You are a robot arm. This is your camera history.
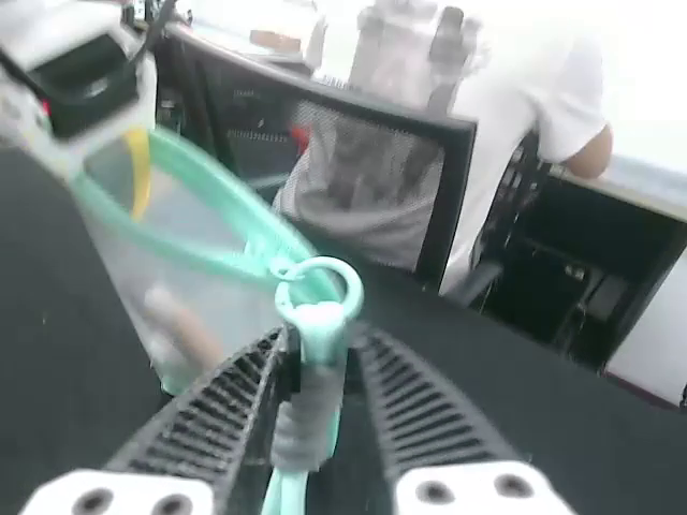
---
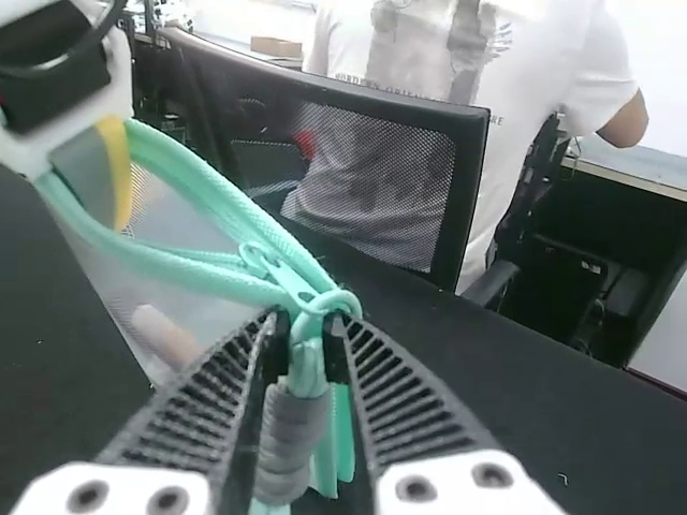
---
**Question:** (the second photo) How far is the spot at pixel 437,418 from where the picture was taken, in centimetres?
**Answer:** 9.0 cm

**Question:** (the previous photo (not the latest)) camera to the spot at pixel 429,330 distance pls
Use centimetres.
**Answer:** 43.1 cm

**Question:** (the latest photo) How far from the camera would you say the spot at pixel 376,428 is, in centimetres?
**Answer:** 8.9 cm

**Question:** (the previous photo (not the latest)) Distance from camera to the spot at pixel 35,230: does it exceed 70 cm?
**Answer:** no

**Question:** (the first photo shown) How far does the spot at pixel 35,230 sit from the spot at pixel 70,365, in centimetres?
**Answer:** 18.2 cm

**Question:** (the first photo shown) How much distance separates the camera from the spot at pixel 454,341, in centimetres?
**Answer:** 42.4 cm

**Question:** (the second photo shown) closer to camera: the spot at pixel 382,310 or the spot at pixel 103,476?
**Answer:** the spot at pixel 103,476

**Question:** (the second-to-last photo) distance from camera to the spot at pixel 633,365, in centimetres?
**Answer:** 156.2 cm

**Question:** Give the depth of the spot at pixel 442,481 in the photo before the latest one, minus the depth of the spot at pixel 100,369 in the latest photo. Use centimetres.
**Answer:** -25.7 cm

